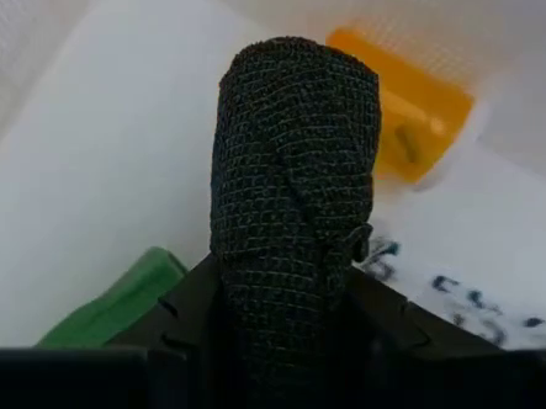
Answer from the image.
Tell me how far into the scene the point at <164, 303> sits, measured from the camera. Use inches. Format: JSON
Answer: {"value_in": 2.8}
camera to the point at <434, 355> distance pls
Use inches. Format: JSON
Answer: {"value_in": 2.3}
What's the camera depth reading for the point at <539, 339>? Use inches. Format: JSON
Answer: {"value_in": 8.0}
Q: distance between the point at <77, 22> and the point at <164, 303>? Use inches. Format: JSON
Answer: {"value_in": 7.2}
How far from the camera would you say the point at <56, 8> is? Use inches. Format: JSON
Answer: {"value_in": 7.5}
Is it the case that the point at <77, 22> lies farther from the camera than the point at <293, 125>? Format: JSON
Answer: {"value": true}
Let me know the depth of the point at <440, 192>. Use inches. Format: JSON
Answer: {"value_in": 8.2}
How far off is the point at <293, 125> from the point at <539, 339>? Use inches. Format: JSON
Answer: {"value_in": 7.4}
